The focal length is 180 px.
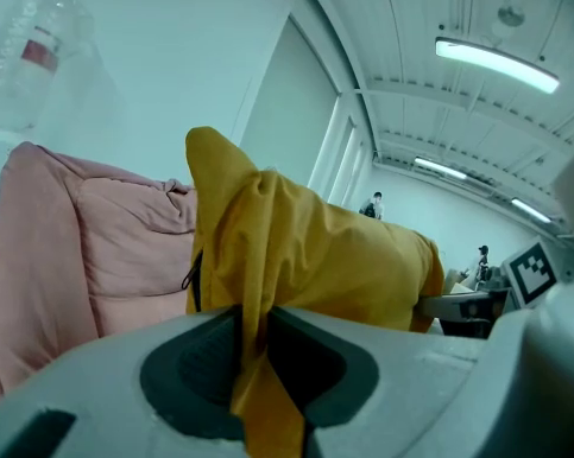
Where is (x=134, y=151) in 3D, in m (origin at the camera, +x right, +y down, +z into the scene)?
(-0.711, -0.372, 0.622)

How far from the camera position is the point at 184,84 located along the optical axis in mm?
665

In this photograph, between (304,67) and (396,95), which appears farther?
(396,95)

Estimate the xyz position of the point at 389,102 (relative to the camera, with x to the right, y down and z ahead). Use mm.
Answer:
(1815, -2087, 2524)

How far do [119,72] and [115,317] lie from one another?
94.9cm

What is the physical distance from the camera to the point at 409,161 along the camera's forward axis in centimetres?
429.3

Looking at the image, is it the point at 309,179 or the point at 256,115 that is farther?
the point at 309,179

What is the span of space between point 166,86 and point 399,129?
4.212 meters

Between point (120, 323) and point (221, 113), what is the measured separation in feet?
3.711

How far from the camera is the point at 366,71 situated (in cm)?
199.6

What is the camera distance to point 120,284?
0.224 meters

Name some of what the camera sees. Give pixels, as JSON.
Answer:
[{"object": "pink chair", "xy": [77, 265]}, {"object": "pillow", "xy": [316, 252]}]

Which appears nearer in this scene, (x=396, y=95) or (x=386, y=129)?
(x=396, y=95)

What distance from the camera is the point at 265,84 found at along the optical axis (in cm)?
122.1

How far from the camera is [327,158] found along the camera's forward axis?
8.154 feet

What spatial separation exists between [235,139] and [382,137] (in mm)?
3889

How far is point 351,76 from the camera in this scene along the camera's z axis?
2.077 metres

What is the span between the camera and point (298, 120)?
178.4 centimetres
